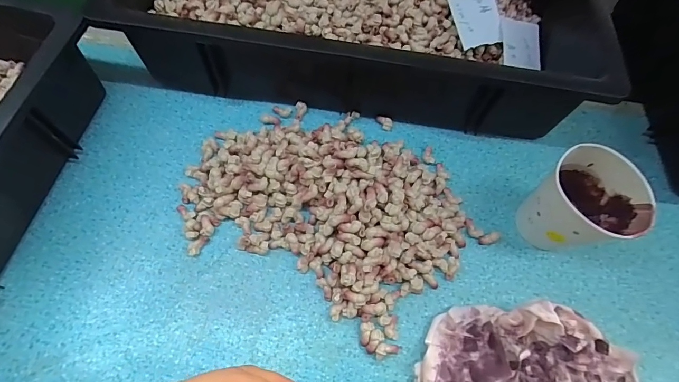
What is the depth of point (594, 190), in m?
0.273
